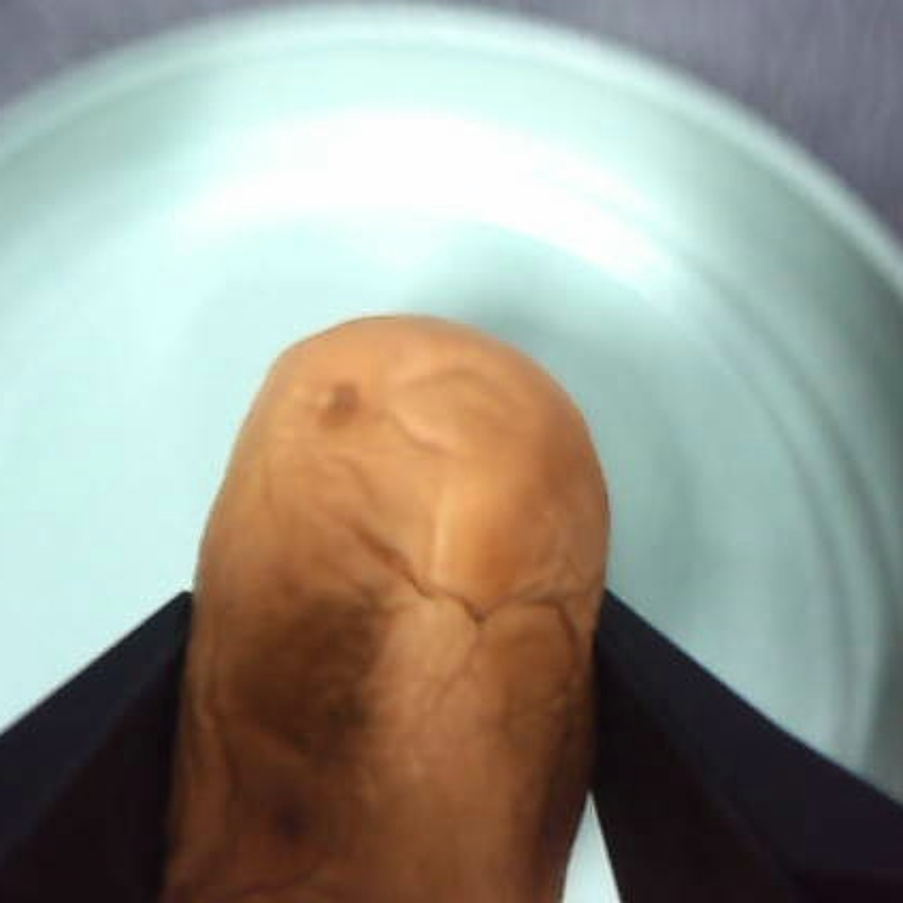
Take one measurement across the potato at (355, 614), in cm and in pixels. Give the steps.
Physical size ≈ 4.4 cm
Endpoints: (197, 602), (590, 632)
Apparent size = √((590 − 197)² + (632 − 602)²) = 394 px
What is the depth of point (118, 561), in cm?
17.0
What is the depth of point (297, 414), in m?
0.116
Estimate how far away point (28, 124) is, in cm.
16.5
